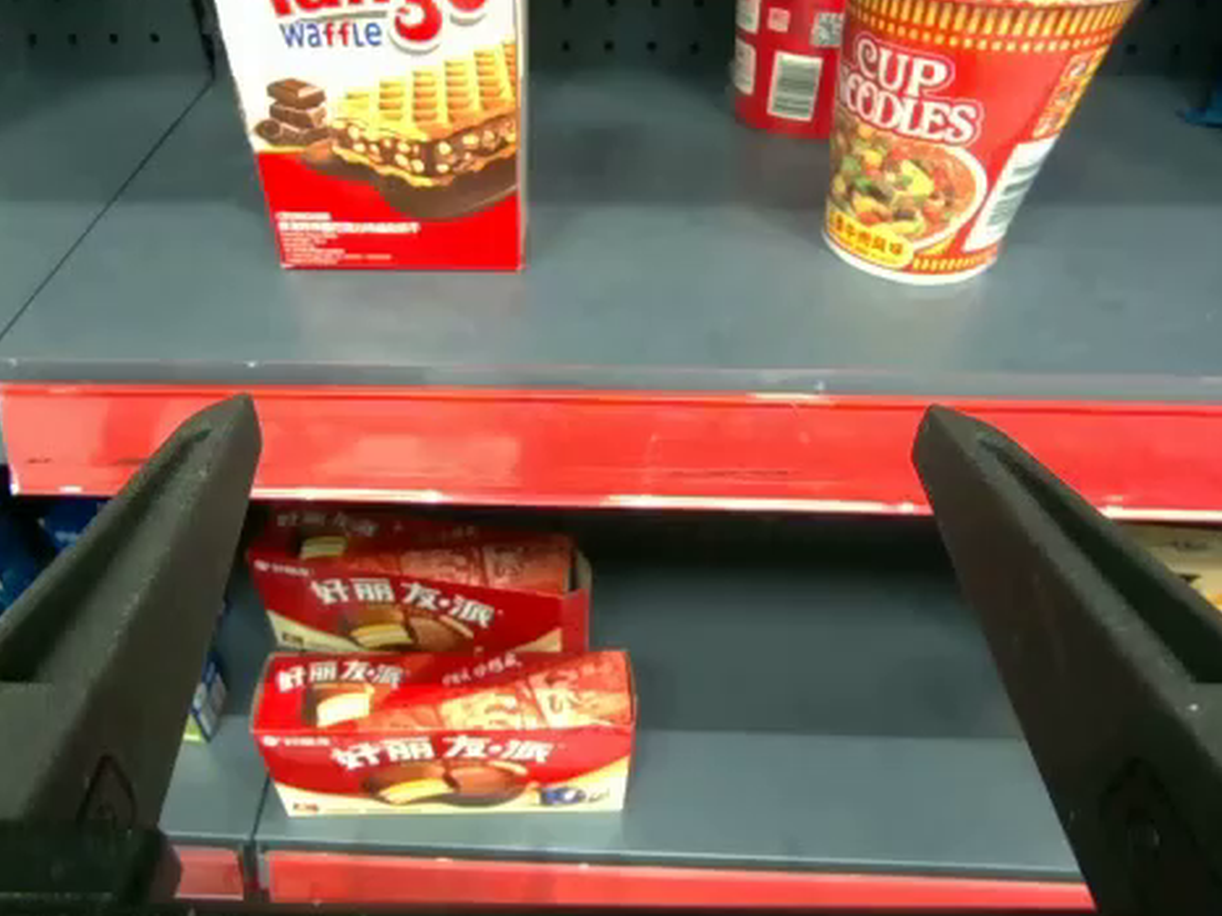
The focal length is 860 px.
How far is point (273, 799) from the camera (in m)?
0.61
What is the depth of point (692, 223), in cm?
36.7
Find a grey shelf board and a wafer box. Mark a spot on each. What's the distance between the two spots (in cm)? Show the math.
Grey shelf board: at (1173, 291), depth ≈ 32.0 cm
Wafer box: at (375, 64), depth ≈ 29.9 cm
Gap in the image plane ≈ 30.4 cm
Depth gap = 32.0 − 29.9 = 2.1 cm
Distance = √(gap in the image plane² + depth gap²) = √(30.4² + 2.1²) = 30.5 cm
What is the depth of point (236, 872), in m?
0.60
